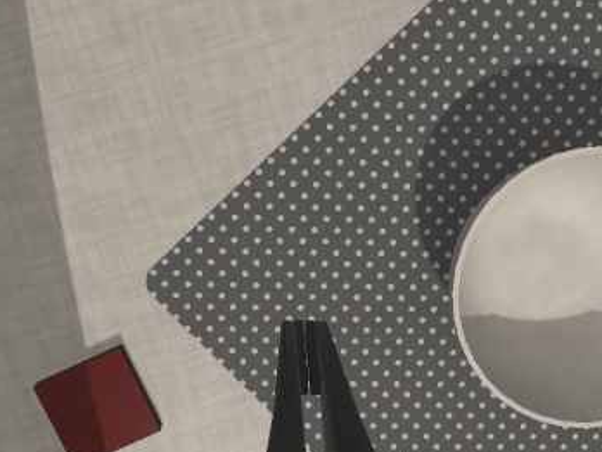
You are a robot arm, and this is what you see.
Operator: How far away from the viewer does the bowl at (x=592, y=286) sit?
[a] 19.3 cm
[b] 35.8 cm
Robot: b
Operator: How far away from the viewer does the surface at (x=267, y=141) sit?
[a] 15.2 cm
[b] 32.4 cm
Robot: b
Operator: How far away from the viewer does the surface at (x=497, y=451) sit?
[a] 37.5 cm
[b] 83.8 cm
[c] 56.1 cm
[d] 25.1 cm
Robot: a
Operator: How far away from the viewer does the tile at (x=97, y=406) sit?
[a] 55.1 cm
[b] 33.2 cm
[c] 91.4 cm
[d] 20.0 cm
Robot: b
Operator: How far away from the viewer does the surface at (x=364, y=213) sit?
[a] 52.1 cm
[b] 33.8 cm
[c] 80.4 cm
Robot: b
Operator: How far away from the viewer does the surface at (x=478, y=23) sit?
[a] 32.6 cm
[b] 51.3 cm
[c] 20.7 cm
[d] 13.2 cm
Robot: a
